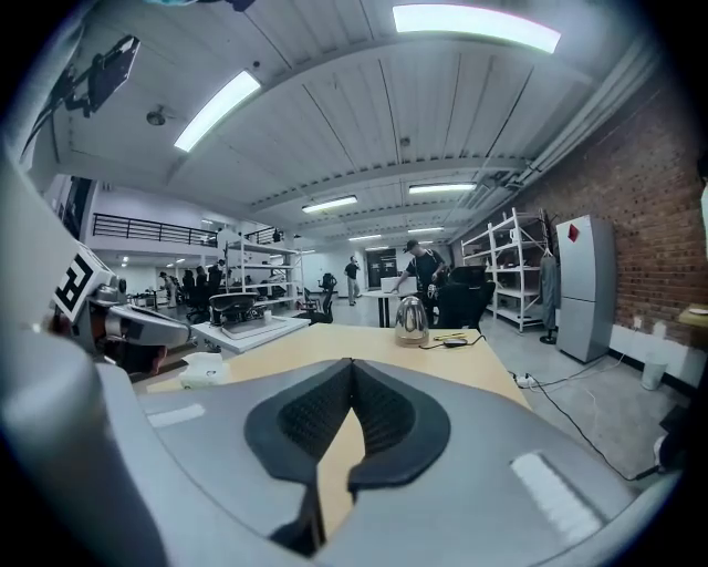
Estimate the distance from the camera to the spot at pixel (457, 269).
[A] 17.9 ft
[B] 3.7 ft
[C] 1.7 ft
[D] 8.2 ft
[B] 3.7 ft
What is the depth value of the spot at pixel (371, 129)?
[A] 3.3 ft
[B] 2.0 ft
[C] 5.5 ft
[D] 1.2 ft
[C] 5.5 ft
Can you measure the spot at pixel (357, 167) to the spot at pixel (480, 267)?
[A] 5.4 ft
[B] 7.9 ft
[B] 7.9 ft
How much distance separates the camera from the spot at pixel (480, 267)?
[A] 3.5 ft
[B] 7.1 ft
[A] 3.5 ft
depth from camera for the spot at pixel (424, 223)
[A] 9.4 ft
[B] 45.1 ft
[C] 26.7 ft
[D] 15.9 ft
[D] 15.9 ft
